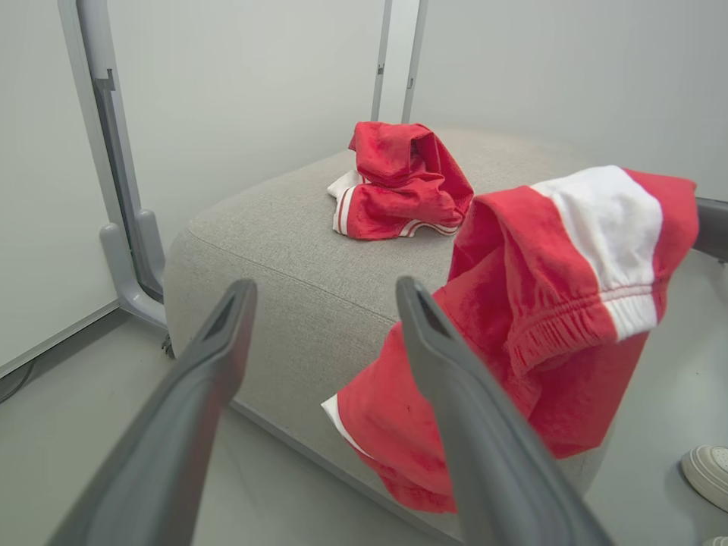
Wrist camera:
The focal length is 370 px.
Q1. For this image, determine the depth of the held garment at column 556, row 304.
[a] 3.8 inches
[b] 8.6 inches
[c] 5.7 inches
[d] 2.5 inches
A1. c

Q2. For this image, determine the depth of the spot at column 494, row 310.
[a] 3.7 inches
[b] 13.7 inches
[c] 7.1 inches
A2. c

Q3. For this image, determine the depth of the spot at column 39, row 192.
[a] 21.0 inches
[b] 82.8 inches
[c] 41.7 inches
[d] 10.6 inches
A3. a

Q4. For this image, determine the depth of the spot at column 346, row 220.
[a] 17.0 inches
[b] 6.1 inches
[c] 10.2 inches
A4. a

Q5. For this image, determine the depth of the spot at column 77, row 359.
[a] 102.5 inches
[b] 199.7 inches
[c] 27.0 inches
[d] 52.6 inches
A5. c

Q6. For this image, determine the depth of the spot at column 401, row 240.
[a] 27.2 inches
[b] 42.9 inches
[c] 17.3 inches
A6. c

